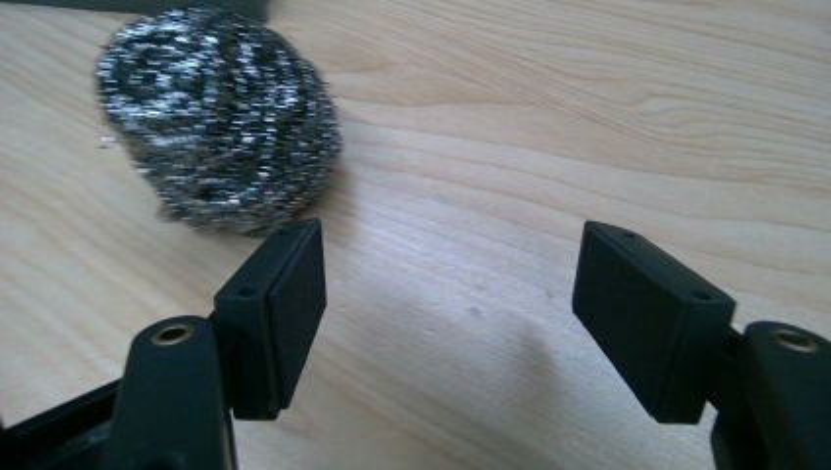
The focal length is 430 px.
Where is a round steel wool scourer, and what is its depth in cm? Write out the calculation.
Location: (218, 106)
Edge pixels: (135, 163), (309, 65)
Span in the image = sqrt((309 - 135)^2 + (163 - 65)^2) = 200 px
Physical span: about 5.1 cm
Distance = focal length * physical span / span in the image = 430 * 5.1 / 200 = 11.0 cm
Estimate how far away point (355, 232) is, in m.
0.138
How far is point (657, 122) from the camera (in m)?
0.159
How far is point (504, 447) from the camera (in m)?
0.107
